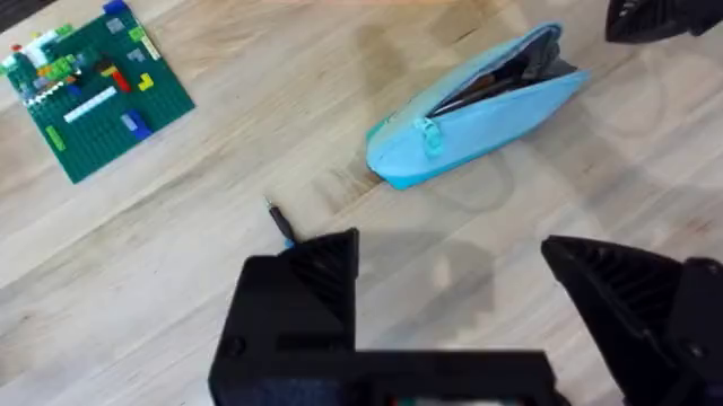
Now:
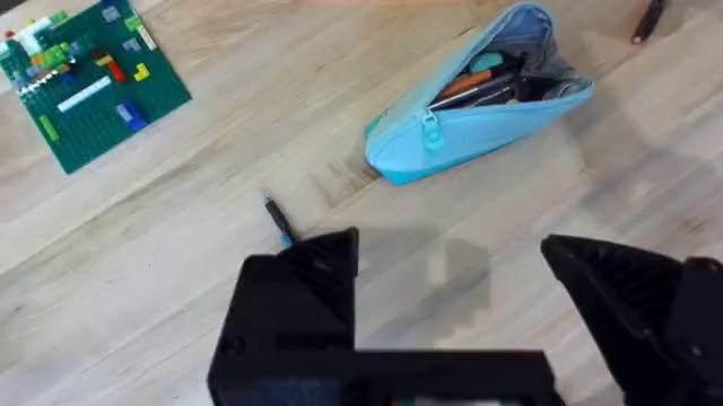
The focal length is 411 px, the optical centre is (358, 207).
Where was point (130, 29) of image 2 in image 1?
[134, 40]
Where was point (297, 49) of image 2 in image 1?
[299, 56]
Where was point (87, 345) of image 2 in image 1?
[95, 352]
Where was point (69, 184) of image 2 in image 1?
[76, 193]
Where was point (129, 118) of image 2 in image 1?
[134, 128]
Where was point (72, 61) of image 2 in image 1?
[78, 72]
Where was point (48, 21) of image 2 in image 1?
[53, 34]
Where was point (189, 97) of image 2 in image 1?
[192, 106]
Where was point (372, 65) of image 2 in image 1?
[373, 71]
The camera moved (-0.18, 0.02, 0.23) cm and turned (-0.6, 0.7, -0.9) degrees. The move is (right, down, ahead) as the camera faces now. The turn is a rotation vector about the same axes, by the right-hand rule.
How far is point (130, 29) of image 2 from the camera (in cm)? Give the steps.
Same point in image 1: (134, 40)
Lens distortion: small
Without the rotation = (134, 40) rotated by (0.6, -0.7, 0.9) degrees = (129, 30)
Shift in x = 129 - 130 = -1 px, too small to triangulate
Estimated depth ≈ 47.8 cm
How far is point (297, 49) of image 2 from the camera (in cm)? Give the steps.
Same point in image 1: (299, 56)
Lens distortion: small
Without the rotation = (299, 56) rotated by (0.6, -0.7, 0.9) degrees = (296, 50)
Shift in x = 296 - 297 = -1 px, too small to triangulate
Estimated depth ≈ 48.3 cm
